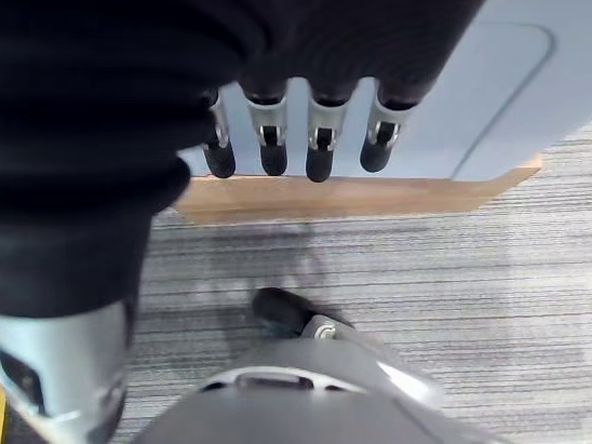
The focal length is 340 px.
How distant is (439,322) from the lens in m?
0.538

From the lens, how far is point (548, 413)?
0.495m

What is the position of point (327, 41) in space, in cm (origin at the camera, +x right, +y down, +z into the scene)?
(0.6, -3.7, 7.0)

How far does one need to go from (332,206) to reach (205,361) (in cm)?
32.8

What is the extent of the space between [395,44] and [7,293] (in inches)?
3.75

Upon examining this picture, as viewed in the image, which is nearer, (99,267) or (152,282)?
(99,267)

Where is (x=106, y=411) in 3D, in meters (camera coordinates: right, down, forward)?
(-0.060, 0.059, 0.105)

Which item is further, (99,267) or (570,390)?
(570,390)

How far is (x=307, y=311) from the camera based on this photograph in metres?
0.550

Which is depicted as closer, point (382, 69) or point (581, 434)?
point (382, 69)

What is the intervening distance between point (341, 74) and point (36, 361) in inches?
3.96

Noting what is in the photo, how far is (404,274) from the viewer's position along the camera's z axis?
1.832ft

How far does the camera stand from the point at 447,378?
518 mm

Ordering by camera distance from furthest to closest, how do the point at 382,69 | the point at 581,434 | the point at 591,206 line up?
1. the point at 591,206
2. the point at 581,434
3. the point at 382,69

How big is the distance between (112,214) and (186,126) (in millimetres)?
22

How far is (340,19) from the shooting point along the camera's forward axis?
0.209 feet

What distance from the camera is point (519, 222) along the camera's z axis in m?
0.564

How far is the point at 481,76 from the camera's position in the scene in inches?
9.17

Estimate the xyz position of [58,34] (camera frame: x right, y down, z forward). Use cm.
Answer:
(-3.0, -2.4, 4.2)

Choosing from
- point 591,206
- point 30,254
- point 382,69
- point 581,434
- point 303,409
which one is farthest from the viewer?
point 591,206

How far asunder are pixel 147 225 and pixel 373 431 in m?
0.120

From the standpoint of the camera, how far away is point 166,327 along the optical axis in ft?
1.876
